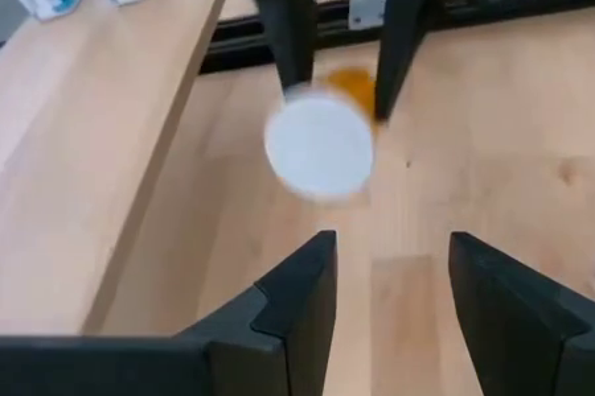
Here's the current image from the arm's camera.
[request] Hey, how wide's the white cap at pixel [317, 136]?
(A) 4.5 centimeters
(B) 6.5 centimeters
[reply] (A)
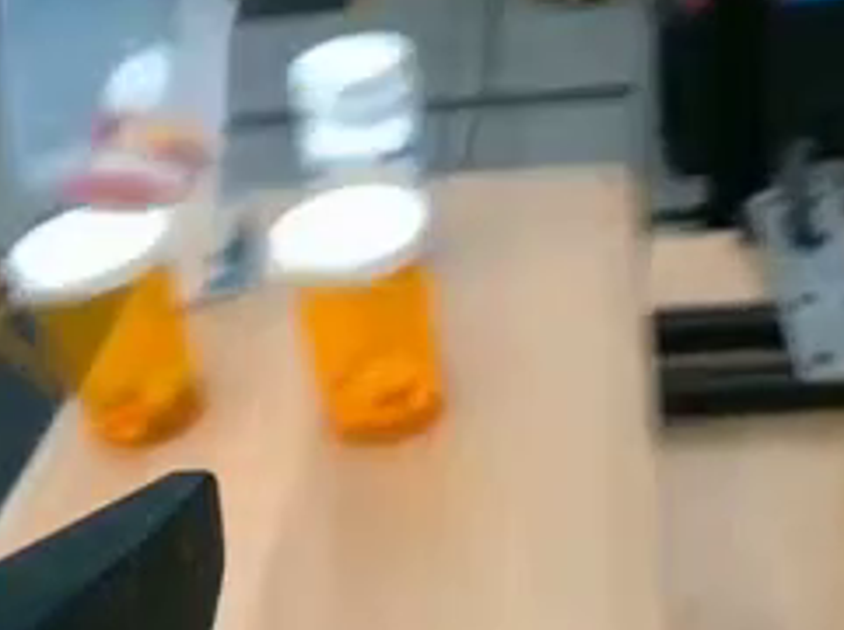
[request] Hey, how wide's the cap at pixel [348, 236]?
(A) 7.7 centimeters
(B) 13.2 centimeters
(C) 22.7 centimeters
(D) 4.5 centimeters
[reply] (D)
